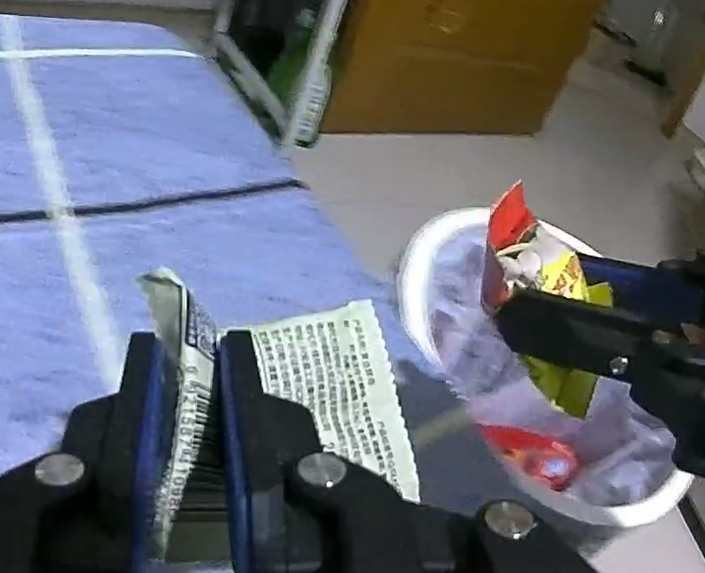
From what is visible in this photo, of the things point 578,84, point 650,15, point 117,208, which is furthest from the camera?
point 650,15

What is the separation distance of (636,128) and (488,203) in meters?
1.37

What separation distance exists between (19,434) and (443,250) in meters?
0.29

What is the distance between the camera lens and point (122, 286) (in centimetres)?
24.2

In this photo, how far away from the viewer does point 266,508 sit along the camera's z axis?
0.08 meters

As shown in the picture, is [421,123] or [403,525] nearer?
[403,525]

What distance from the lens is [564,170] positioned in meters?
1.63

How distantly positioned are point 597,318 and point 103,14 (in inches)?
52.07

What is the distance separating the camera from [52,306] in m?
0.22

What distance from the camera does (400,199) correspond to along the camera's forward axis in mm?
1202

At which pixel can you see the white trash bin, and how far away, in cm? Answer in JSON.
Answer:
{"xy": [423, 274], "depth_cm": 36.1}

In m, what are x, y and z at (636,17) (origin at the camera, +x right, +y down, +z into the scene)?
(1.747, -1.418, 3.049)

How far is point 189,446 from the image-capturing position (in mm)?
113

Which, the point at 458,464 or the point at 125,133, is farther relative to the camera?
the point at 125,133

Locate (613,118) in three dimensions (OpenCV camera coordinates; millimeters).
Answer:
(1076, -606, 2233)

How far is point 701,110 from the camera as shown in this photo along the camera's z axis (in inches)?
89.37

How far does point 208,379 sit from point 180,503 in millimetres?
25

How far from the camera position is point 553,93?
163.6cm

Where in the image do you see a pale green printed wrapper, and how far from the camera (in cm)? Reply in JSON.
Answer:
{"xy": [334, 394], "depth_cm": 13.5}
